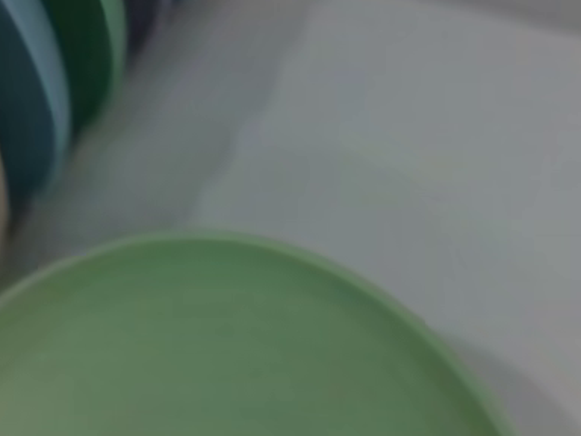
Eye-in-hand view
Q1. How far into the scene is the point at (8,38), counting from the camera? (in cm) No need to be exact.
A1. Approx. 27 cm.

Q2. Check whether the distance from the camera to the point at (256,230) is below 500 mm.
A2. Yep.

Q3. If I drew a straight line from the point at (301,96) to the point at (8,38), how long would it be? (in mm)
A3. Approx. 154 mm.

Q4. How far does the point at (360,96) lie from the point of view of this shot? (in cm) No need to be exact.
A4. Approx. 39 cm.

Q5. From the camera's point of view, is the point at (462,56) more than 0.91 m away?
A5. Nope.

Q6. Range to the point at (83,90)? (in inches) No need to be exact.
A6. Approx. 13 in.

